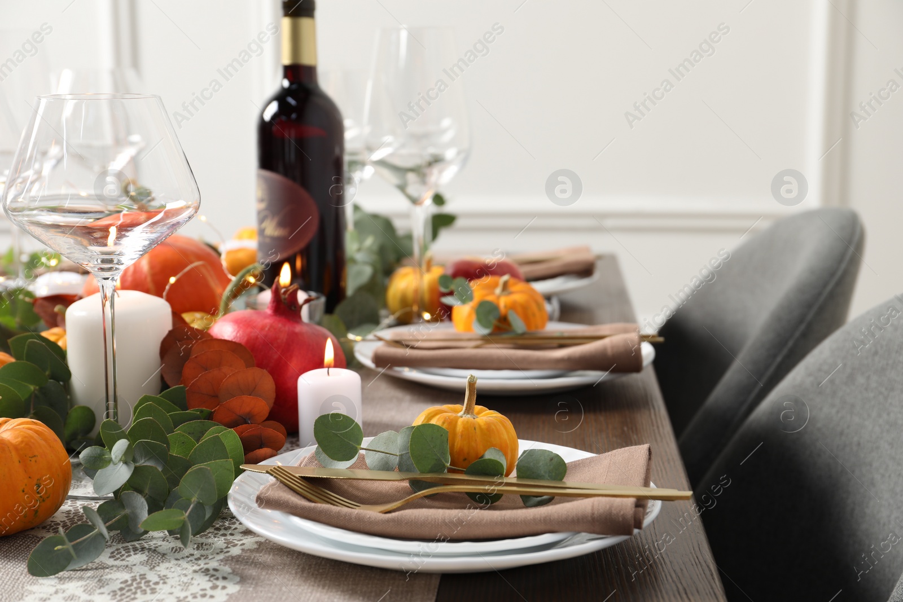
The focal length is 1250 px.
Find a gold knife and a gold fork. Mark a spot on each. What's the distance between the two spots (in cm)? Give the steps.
Gold knife: at (461, 478), depth ≈ 67.3 cm
Gold fork: at (524, 491), depth ≈ 65.6 cm
Difference across the image ≈ 3.3 cm
Depth difference = 67.3 − 65.6 = 1.7 cm
Distance = √(difference across the image² + depth difference²) = √(3.3² + 1.7²) = 3.7 cm
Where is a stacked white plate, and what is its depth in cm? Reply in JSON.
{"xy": [413, 550], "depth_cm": 62.5}
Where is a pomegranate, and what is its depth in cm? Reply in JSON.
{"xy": [280, 347], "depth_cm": 86.7}
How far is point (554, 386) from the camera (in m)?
0.92
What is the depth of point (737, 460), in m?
1.00
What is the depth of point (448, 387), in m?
0.94
